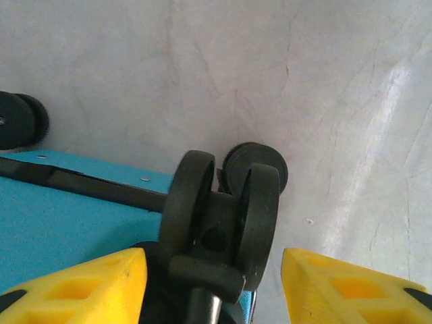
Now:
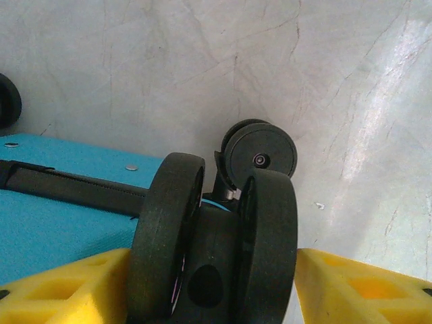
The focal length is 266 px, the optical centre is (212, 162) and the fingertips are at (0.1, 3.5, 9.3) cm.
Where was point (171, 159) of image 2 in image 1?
[189, 154]
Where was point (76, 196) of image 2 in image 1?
[102, 193]
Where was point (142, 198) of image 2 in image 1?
[156, 196]
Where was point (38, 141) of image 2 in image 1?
[63, 155]
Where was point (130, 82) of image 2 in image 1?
[146, 108]
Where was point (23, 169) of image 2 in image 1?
[60, 171]
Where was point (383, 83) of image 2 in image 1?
[359, 114]
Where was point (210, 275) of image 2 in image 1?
[217, 233]
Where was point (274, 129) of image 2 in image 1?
[268, 149]
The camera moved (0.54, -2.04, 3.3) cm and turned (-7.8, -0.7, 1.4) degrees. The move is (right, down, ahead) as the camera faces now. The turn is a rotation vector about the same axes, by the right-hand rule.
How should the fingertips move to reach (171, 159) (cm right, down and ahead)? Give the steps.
Match in image 1: (189, 154)
Lens distortion: small
Without the rotation = (189, 154) rotated by (7.8, 0.7, -1.4) degrees = (191, 118)
Disparity in y = 118 − 159 = -41 px
Pixels from centre = 118 − 162 = -44 px
Depth = (focal length × move down − pixels from centre × move ahead) ÷ disparity = (266 × (-2.04) − (-44) × 3.3) ÷ (-41) = (-542.64 − (-145.2)) ÷ (-41) = -397.44 ÷ (-41) = 9.7 cm
Right of the camera = (x − centre x) × depth ÷ focal length = (171 − 212) × 9.7 ÷ 266 = -1.5 cm
Down from the camera = (y − centre y) × depth ÷ focal length = (159 − 162) × 9.7 ÷ 266 = -0.1 cm
Offset = (right, down, depth) − fingertips = (-1.5, -0.1, 9.7) − (0.1, 3.5, 9.3) = (-1.6, -3.6, 0.4) cm
Would closing now pinch that exact spot? no
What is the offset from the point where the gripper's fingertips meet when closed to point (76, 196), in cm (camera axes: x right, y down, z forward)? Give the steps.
Match in image 1: (102, 193)
Lens distortion: small
Without the rotation = (102, 193) rotated by (7.8, 0.7, -1.4) degrees = (107, 159)
Disparity in y = 159 − 196 = -37 px
Pixels from centre = 159 − 162 = -3 px
Depth = (focal length × move down − pixels from centre × move ahead) ÷ disparity = (266 × (-2.04) − (-3) × 3.3) ÷ (-37) = (-542.64 − (-9.9)) ÷ (-37) = -532.74 ÷ (-37) = 14.4 cm
Right of the camera = (x − centre x) × depth ÷ focal length = (76 − 212) × 14.4 ÷ 266 = -7.4 cm
Down from the camera = (y − centre y) × depth ÷ focal length = (196 − 162) × 14.4 ÷ 266 = 1.8 cm
Offset = (right, down, depth) − fingertips = (-7.4, 1.8, 14.4) − (0.1, 3.5, 9.3) = (-7.5, -1.7, 5.1) cm
Would closing now pinch that exact spot? no
